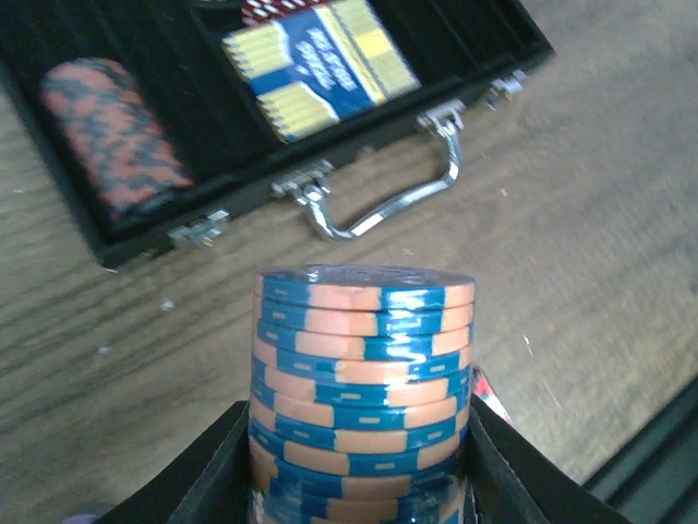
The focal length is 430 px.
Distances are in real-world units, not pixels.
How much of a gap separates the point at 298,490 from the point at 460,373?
3.0 centimetres

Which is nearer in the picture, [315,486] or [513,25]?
[315,486]

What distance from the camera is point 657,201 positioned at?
0.316m

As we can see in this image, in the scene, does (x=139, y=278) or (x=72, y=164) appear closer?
(x=72, y=164)

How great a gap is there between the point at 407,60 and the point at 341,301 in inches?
9.99

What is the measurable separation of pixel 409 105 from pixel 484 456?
210 millimetres

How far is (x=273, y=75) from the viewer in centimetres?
22.5

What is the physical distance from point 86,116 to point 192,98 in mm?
57

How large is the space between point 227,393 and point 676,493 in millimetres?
274

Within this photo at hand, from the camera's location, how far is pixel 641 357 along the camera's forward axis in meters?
0.278

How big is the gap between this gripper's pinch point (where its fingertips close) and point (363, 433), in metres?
0.038

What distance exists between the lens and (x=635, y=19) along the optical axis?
0.363 meters

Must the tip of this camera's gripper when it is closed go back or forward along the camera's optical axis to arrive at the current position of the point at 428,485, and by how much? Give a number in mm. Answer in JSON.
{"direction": "back", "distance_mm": 32}

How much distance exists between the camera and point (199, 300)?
0.704ft

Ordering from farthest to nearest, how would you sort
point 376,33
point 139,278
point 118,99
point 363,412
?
point 376,33 → point 139,278 → point 118,99 → point 363,412

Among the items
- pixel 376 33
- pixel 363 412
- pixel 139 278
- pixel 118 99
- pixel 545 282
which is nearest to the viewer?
pixel 363 412

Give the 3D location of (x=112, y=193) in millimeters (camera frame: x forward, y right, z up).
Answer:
(178, -101, 30)

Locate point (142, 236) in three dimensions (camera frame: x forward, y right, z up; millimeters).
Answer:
(184, -91, 13)

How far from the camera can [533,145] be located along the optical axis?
298mm

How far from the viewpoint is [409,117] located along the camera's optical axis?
236 millimetres

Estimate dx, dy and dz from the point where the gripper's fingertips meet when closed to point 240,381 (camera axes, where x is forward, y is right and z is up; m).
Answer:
(0.116, -0.056, -0.022)

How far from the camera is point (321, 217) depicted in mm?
223

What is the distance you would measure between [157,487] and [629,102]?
405 mm

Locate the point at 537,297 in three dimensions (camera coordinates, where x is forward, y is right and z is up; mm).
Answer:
(268, 116, -20)

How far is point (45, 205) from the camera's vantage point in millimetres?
207

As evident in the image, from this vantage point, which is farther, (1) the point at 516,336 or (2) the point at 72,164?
(1) the point at 516,336

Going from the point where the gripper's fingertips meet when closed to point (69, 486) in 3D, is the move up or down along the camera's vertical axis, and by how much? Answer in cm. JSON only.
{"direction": "down", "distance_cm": 6.0}
